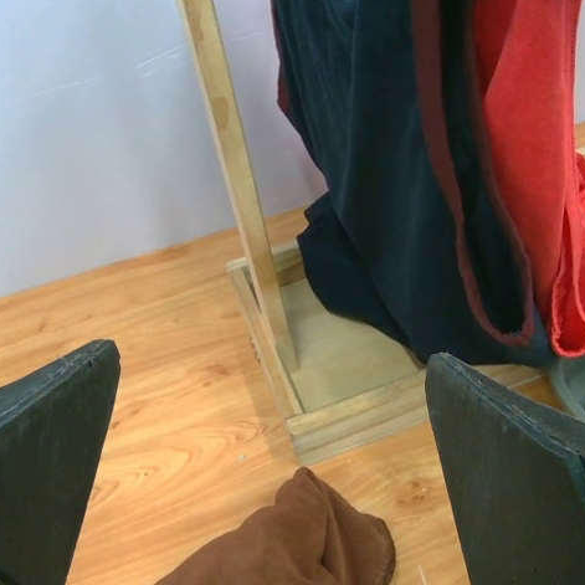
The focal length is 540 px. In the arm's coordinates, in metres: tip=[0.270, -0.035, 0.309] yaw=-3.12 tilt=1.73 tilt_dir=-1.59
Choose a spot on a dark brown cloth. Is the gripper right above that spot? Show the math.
Dark brown cloth: at (304, 542)
Going straight down, the gripper lands: below the image
Gap right in the image ≈ -0.027 m
Gap up in the image ≈ 0.063 m
Image right, in the arm's axes = (cos(yaw), sin(yaw)) = (cos(-3.12), sin(-3.12)) = (-1.000, -0.022)
Image up, in the arm's axes = (-sin(yaw), cos(yaw)) = (0.022, -1.000)
Move = gap right * image right + gap up * image up = -0.027 * (-1.000, -0.022) + 0.063 * (0.022, -1.000) = (0.028, -0.062) m
Target = tip + move = (0.270, -0.035) + (0.028, -0.062) = (0.298, -0.097) m
Distance to move = sqrt(0.028^2 + (-0.062)^2) = 0.068 m
Lined up (within 0.02 m)? 0.068 >= 0.02, so no
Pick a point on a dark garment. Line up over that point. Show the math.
Dark garment: at (415, 258)
Going straight down, the gripper lands: below the image
Gap right in the image ≈ 0.073 m
Gap up in the image ≈ 0.193 m
Image right, in the arm's axes = (cos(yaw), sin(yaw)) = (cos(-3.12), sin(-3.12)) = (-1.000, -0.022)
Image up, in the arm's axes = (-sin(yaw), cos(yaw)) = (0.022, -1.000)
Move = gap right * image right + gap up * image up = 0.073 * (-1.000, -0.022) + 0.193 * (0.022, -1.000) = (-0.069, -0.195) m
Target = tip + move = (0.270, -0.035) + (-0.069, -0.195) = (0.201, -0.230) m
Distance to move = sqrt((-0.069)^2 + (-0.195)^2) = 0.207 m
Lined up already (within 0.02 m)? 0.207 >= 0.02, so no
